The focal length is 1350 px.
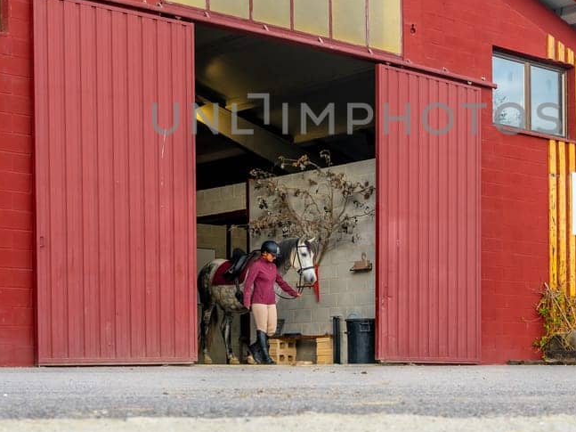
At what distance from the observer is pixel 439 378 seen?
11658 mm

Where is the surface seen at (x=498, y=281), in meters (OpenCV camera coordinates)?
(2.82, 0.88, 18.10)

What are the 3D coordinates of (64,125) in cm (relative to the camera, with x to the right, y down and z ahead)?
(-223, -91, 1359)

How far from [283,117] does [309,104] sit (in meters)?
0.73

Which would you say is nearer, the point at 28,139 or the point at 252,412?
the point at 252,412

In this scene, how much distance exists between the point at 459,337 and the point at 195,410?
1123 centimetres

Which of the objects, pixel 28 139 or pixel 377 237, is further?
pixel 377 237

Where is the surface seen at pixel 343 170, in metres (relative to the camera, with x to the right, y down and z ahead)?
(0.76, -0.62, 18.54)

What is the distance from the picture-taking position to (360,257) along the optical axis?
1799 cm

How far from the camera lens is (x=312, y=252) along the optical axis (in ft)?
60.8

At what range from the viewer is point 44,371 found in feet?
38.5

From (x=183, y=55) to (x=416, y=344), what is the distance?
488 centimetres

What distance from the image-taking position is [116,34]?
14.1 meters

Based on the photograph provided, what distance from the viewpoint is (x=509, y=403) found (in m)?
7.51

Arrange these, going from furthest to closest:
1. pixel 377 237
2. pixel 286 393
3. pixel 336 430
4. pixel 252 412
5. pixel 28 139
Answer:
pixel 377 237 → pixel 28 139 → pixel 286 393 → pixel 252 412 → pixel 336 430

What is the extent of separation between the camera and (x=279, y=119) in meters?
20.9

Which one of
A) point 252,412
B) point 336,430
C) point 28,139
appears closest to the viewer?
point 336,430

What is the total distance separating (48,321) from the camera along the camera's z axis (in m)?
13.3

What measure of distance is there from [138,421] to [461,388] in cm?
459

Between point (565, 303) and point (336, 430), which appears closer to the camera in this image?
point (336, 430)

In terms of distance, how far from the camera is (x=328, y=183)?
1889cm

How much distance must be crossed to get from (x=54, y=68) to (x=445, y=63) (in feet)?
19.9

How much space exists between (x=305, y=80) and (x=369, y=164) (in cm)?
171
